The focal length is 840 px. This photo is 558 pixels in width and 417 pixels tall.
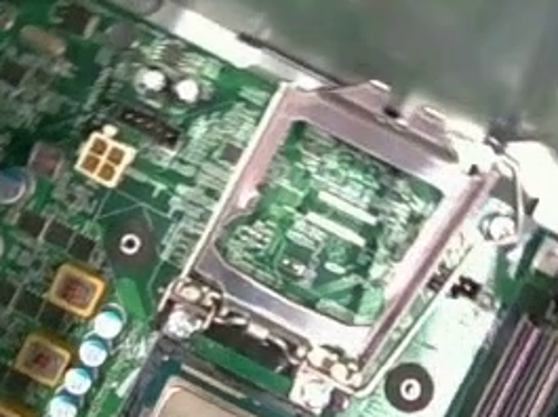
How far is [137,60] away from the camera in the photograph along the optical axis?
0.197m

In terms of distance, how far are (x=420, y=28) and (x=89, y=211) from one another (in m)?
0.095

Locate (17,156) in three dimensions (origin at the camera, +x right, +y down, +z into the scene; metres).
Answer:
(-0.063, -0.012, 0.194)

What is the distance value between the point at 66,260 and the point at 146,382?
3.4cm

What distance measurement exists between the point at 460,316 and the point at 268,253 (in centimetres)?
4.8

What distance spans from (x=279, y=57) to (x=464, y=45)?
0.078 metres

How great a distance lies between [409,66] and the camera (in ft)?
0.540

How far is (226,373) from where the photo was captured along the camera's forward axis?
7.88 inches

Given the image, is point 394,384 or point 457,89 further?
point 394,384

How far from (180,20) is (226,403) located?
0.093 m

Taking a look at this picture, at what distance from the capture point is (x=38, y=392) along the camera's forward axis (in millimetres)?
196

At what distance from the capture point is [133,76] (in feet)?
0.643

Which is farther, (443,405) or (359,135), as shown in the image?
(443,405)

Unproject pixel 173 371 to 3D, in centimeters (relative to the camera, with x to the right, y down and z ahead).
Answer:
(-2.5, 3.8, 19.6)

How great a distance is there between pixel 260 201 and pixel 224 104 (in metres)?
0.025

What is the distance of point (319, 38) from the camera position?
17.4 centimetres

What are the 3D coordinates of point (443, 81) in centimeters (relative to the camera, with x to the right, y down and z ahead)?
(3.1, -2.4, 16.4)

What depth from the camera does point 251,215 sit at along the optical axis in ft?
0.662

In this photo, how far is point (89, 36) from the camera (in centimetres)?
19.6

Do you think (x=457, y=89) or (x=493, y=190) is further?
(x=493, y=190)

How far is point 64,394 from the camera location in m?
0.193
